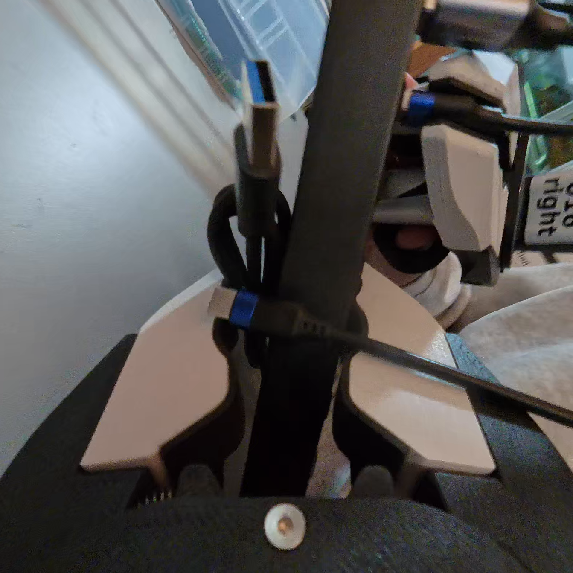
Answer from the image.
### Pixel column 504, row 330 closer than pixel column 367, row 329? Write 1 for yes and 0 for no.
0

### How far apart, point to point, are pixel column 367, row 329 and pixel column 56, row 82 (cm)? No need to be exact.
As the crow flies, pixel column 367, row 329 to pixel column 56, row 82 is 18 centimetres.

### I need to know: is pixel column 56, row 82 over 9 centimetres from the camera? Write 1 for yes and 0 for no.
1

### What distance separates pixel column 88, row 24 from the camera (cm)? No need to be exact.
The camera is separated from pixel column 88, row 24 by 19 centimetres.

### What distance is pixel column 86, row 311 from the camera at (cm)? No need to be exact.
The depth of pixel column 86, row 311 is 13 centimetres.

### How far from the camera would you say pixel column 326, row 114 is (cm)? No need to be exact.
Pixel column 326, row 114 appears at a camera distance of 8 centimetres.

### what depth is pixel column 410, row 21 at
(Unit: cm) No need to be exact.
Pixel column 410, row 21 has a depth from the camera of 8 centimetres.

